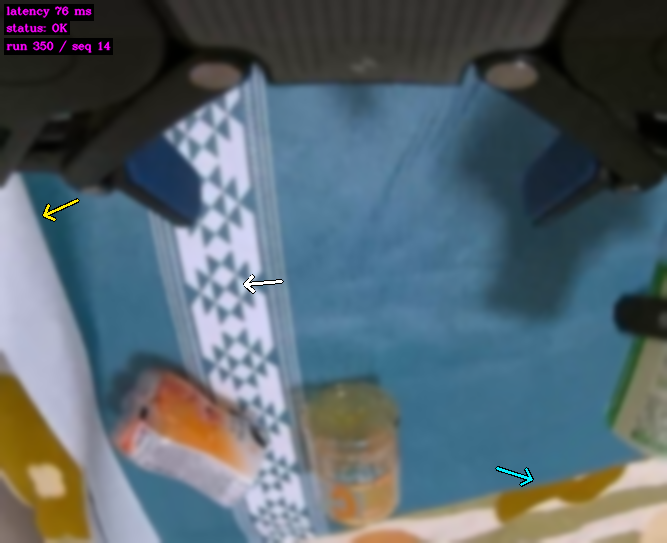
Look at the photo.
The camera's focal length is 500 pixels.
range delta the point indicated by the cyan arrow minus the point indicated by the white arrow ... 10.3 centimeters
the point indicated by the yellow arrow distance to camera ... 25.1 centimeters
